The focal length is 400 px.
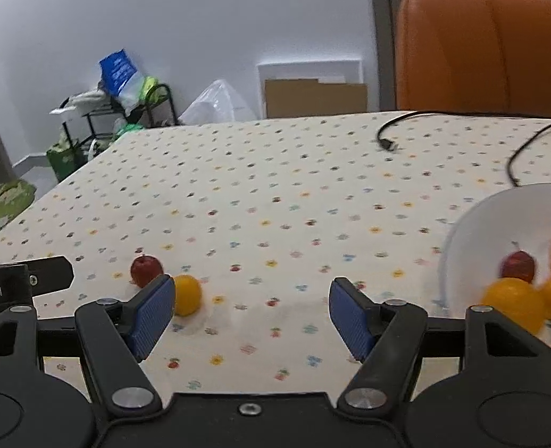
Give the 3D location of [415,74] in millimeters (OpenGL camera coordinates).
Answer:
(193, 198, -488)

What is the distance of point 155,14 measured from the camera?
1.631m

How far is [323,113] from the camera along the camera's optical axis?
5.385ft

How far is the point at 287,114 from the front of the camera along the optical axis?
169.3 cm

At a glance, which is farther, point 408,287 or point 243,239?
point 243,239

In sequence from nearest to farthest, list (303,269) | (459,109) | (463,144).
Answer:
(303,269)
(463,144)
(459,109)

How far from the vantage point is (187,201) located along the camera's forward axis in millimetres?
373

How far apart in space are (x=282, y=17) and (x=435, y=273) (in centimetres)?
155.7

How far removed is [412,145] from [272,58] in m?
1.400

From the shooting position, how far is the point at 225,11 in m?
1.558

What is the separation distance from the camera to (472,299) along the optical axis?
7.71 inches

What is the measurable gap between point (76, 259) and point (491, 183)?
37.5 centimetres

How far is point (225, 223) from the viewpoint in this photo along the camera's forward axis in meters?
0.334

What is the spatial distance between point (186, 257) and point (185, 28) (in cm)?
166.4

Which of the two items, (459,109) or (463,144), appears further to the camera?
(459,109)

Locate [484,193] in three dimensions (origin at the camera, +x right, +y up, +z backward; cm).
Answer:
(18.3, 2.3, -31.2)

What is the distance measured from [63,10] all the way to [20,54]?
20.20 inches

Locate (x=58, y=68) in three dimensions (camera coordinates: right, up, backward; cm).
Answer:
(-127.0, 89.2, -194.7)

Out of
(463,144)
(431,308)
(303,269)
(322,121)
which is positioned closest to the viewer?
(431,308)

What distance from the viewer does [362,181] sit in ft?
1.171

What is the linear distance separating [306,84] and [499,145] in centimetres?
132.2

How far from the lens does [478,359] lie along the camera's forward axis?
67mm

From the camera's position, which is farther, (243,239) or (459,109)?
(459,109)
